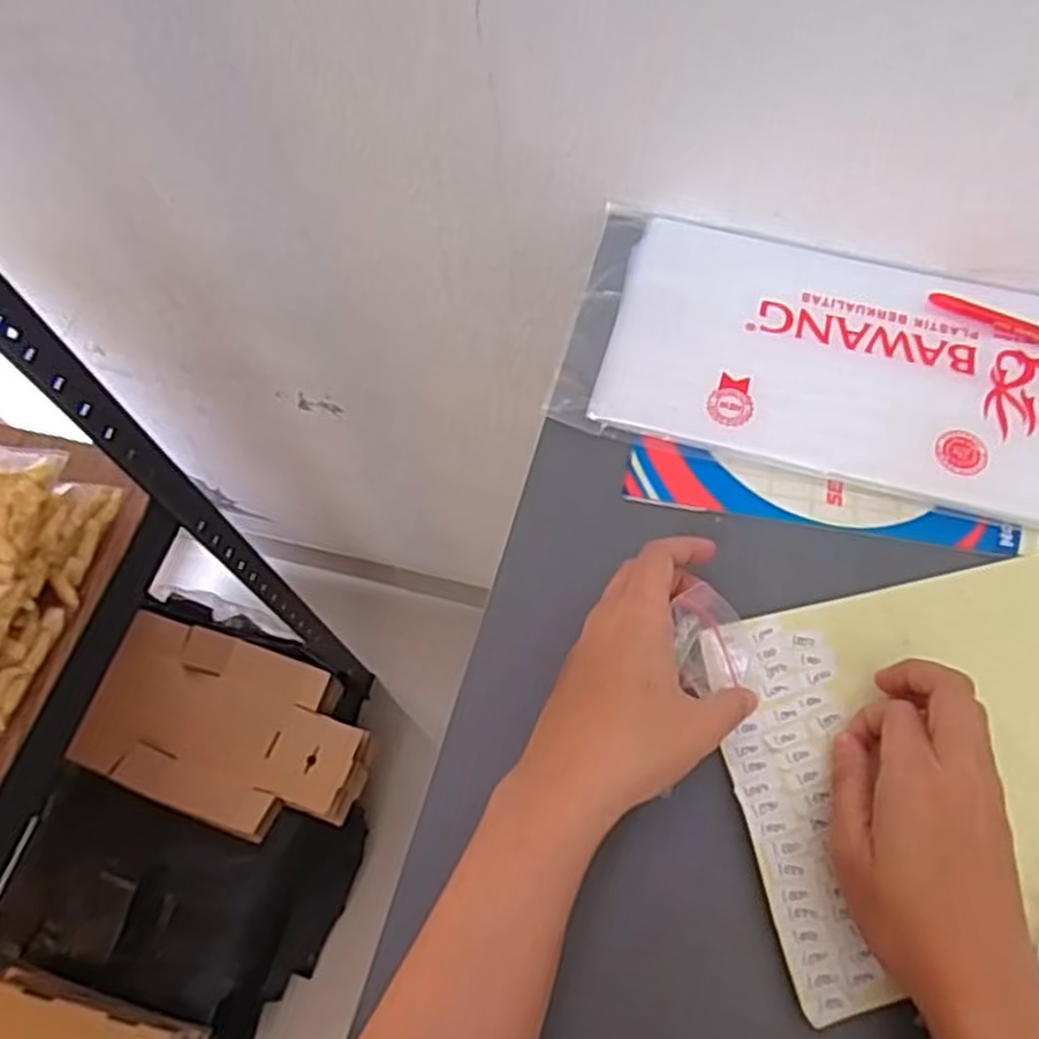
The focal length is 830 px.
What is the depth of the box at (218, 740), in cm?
104.3
